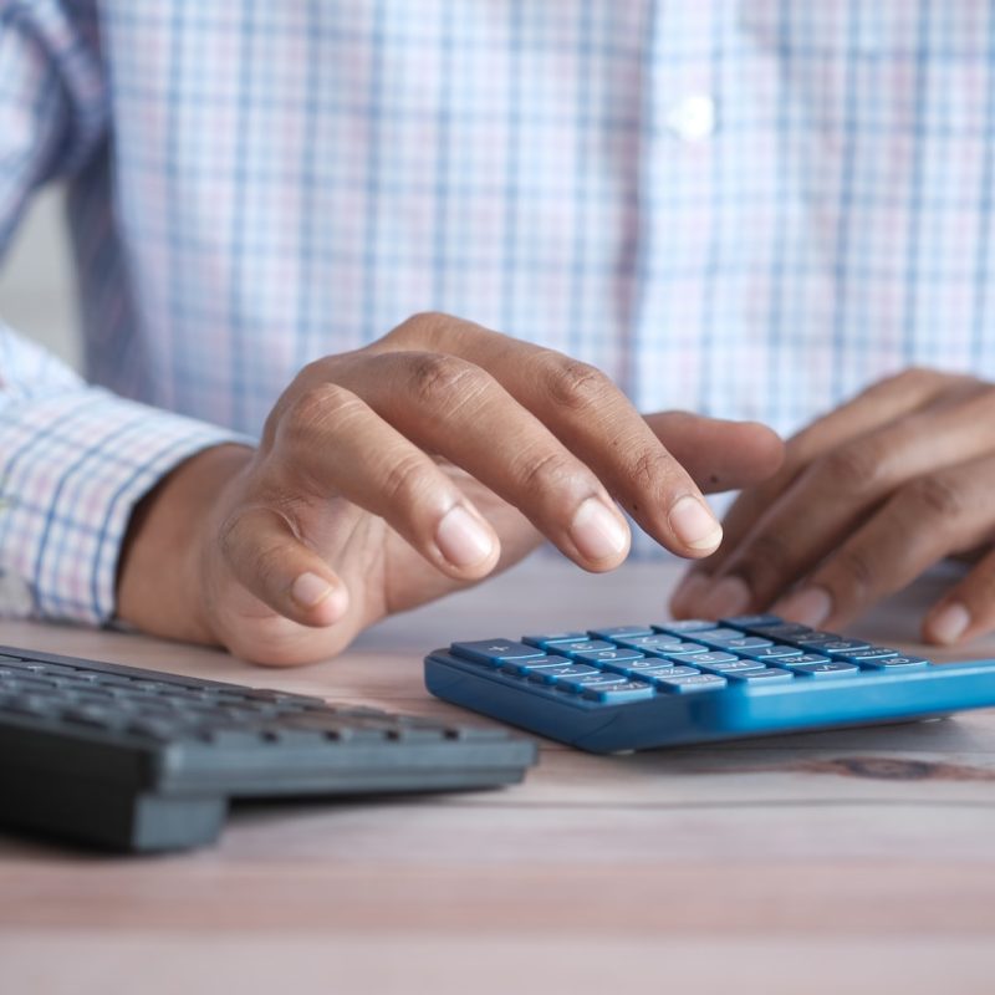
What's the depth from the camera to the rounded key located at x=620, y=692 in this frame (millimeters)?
~443 millimetres
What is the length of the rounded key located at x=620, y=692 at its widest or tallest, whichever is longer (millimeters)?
~14 millimetres
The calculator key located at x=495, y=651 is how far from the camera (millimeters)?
~489 millimetres
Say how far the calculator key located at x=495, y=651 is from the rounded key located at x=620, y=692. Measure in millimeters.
~52 millimetres
